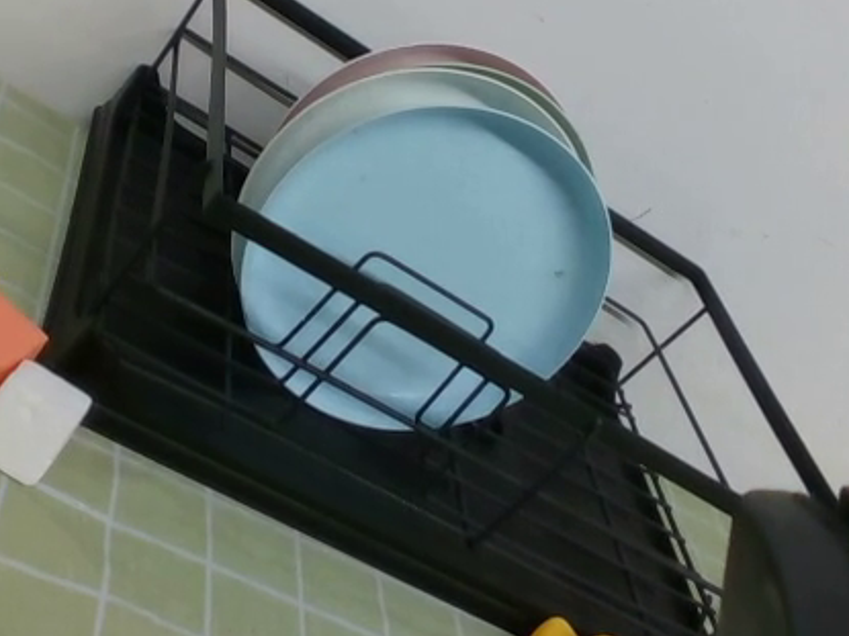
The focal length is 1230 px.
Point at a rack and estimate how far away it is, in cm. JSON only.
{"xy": [559, 522], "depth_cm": 72.2}
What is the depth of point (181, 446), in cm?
56.6
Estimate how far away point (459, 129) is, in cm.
63.8
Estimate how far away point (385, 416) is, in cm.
67.0
